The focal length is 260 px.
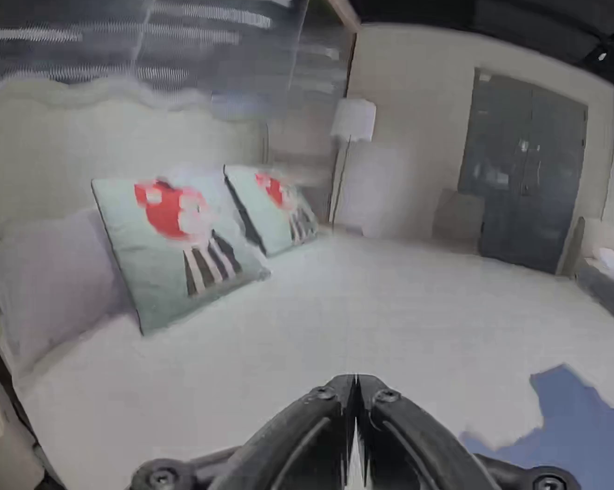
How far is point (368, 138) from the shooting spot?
211.9 cm

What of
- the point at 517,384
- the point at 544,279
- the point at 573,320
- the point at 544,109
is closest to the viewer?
the point at 517,384

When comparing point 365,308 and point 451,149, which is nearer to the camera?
point 365,308

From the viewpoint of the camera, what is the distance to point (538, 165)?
1.977 meters

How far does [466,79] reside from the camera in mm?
2119

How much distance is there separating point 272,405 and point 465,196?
199.7 cm

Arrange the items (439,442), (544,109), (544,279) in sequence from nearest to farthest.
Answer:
(439,442), (544,279), (544,109)

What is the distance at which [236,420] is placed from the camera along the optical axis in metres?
0.319

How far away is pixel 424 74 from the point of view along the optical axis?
90.68 inches

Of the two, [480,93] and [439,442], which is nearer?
[439,442]

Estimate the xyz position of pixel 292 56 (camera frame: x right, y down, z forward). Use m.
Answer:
(-0.173, -1.379, 1.650)

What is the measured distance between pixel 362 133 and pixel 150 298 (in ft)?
6.666

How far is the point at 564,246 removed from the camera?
1989 millimetres

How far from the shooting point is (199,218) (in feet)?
2.175

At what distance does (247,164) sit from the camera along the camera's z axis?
142.0cm

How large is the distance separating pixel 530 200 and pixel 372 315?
2732mm

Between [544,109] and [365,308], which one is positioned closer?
[365,308]

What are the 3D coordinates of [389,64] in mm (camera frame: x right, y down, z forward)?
(809, -2061, 2436)

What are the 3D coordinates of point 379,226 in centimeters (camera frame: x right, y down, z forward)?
(80.0, -21.7, 286.2)

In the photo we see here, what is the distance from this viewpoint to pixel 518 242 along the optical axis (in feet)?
7.387

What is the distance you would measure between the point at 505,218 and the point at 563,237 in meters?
0.804

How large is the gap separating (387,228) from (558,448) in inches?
107.88

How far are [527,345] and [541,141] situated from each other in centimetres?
275.2
